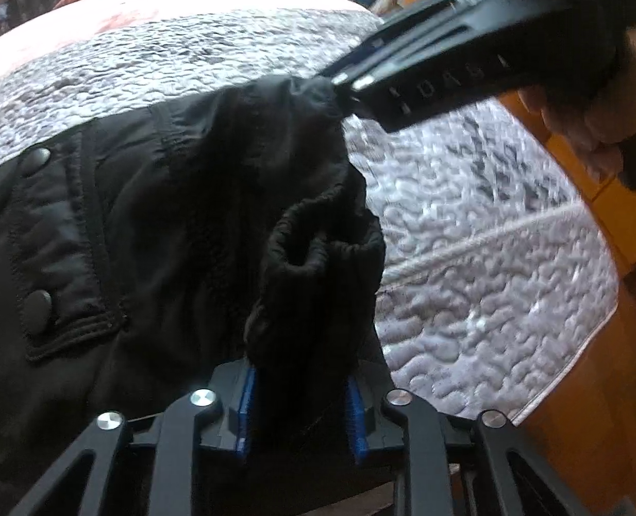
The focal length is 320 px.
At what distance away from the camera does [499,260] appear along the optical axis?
0.251m

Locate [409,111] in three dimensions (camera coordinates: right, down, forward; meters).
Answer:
(0.032, -0.050, 0.098)

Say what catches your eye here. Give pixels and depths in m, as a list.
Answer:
- grey quilted bed (480, 236): 0.259 m

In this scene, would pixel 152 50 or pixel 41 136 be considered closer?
pixel 41 136

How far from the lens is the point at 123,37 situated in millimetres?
382

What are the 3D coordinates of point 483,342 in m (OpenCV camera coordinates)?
(0.127, 0.064, 0.211)

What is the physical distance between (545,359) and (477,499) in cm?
23.5

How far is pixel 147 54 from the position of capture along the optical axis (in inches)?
13.57

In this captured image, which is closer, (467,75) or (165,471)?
(165,471)

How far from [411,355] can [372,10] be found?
2.887 metres

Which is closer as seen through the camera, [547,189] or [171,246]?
[171,246]

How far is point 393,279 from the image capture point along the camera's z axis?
221 millimetres

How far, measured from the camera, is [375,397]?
0.079m

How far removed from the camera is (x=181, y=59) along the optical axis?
0.344 meters

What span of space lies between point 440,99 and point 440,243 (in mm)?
171

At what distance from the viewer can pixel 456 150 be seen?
320 mm

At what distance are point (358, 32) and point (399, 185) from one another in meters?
0.434

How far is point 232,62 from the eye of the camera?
1.154 ft
